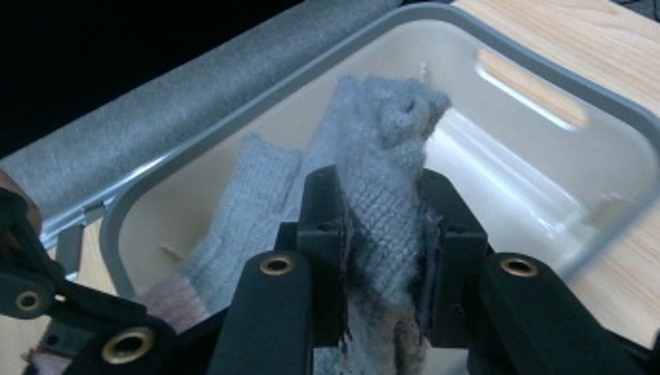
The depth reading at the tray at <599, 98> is 0.219 metres.
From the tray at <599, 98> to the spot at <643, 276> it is 0.115 metres.
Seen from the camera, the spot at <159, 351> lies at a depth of 0.057 metres.
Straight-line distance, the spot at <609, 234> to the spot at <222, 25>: 1.207 metres.
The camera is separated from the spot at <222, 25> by 1.196 metres.
